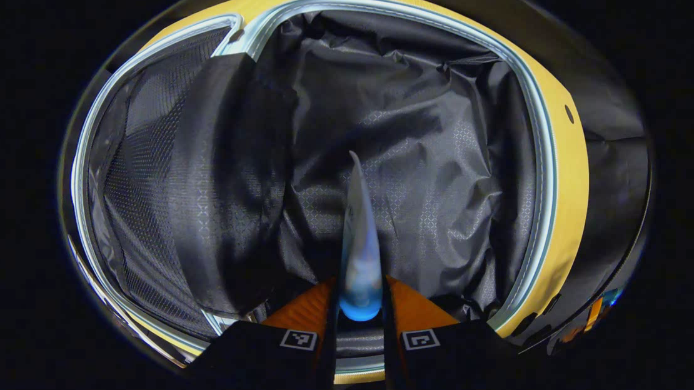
Estimate depth: the point at x=427, y=84.
1: 9.7 cm
2: 15.8 cm
2
Range to the point at x=507, y=169?
1: 21.5 cm
2: 14.2 cm
3: 9.3 cm
2
does the point at x=346, y=59 sit further than 30 cm away from the lens
1: Yes
2: No
2
How far would I have to move to get from the point at x=492, y=103 to the point at x=332, y=247 in a straight line?
1: 13.8 cm
2: 36.2 cm
3: 22.4 cm
4: 8.6 cm
3
Determine whether the point at x=323, y=83 is positioned at a distance of less than 26 cm from the camera.
1: No
2: Yes
2
